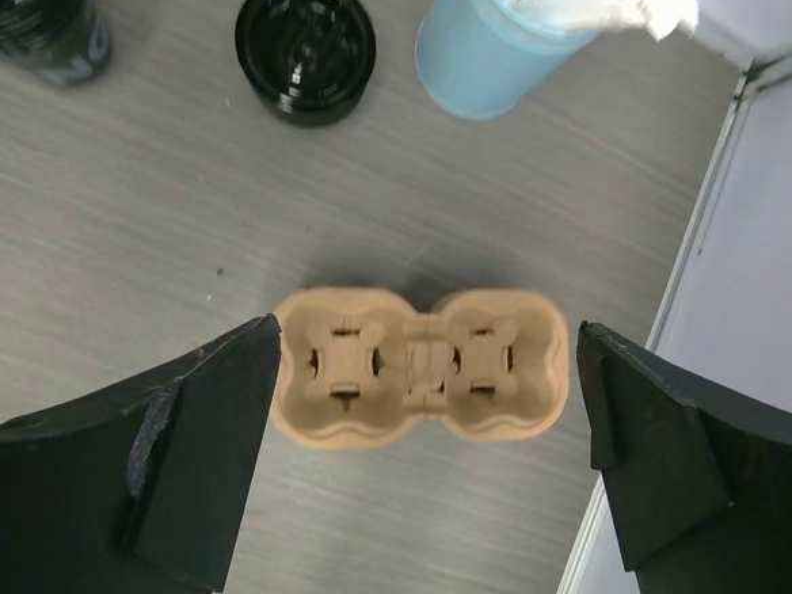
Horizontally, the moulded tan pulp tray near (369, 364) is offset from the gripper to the left.
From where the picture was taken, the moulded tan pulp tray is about 39.4cm away.
